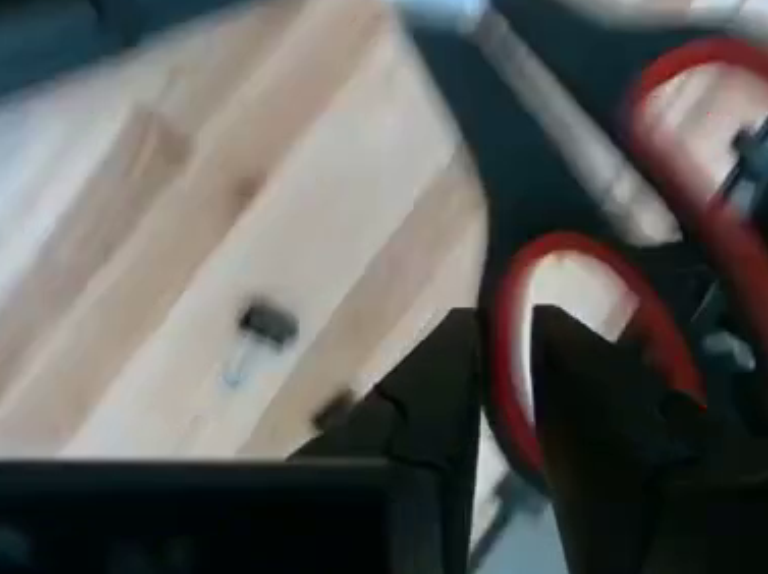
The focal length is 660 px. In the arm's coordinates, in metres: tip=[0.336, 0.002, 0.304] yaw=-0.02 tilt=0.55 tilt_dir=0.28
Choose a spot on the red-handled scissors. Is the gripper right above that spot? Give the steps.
Red-handled scissors: pixel (722, 239)
Where the gripper would land: (191, 169)
Gap right in the image ≈ 0.020 m
Gap up in the image ≈ 0.019 m (measured in the arm's xy plane; from this camera angle, the point appears below the landing spot)
Image right, in the arm's axes = (cos(yaw), sin(yaw)) = (cos(-0.02), sin(-0.02)) = (1.000, -0.020)
Image up, in the arm's axes = (-sin(yaw), cos(yaw)) = (0.020, 1.000)
Move = gap right · image right + gap up · image up = 0.020 · (1.000, -0.020) + 0.019 · (0.020, 1.000) = (0.020, 0.019) m
New position = tip + move = (0.336, 0.002) + (0.020, 0.019) = (0.356, 0.021) m
Length of the move = √(0.020² + 0.019²) = 0.028 m
Lined up (within 0.02 m)? 0.028 ≥ 0.02, so no
